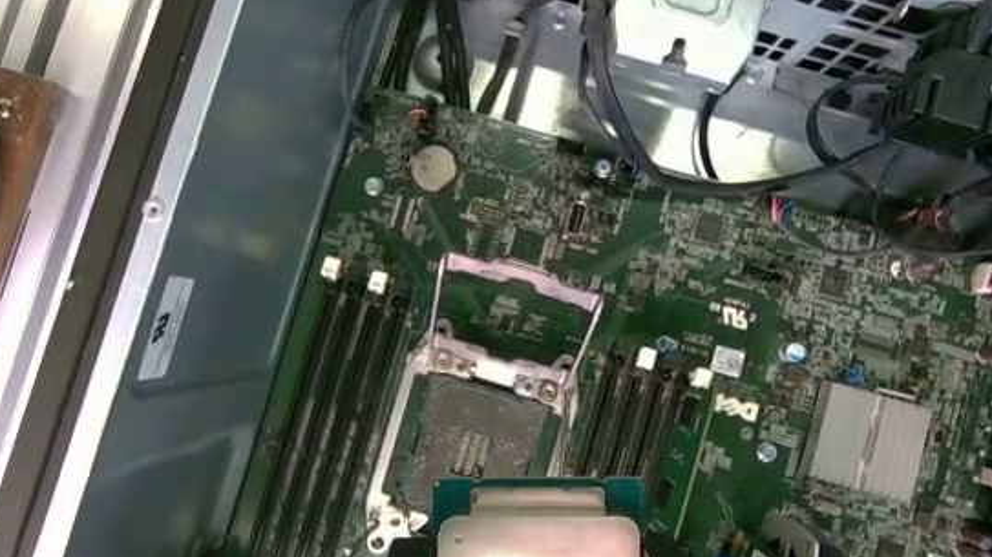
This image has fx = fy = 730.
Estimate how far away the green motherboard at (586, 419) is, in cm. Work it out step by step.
Actual size ~ 29.7 cm
Endpoints: (288, 338), (962, 522)
Apparent size = sqrt((962 - 288)**2 + (522 - 338)**2) = 699 px
Distance = focal length * actual size / apparent size = 730 * 29.7 / 699 = 31.0 cm
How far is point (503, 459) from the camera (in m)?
0.306
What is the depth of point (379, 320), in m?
0.312
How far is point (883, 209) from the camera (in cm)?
31.8
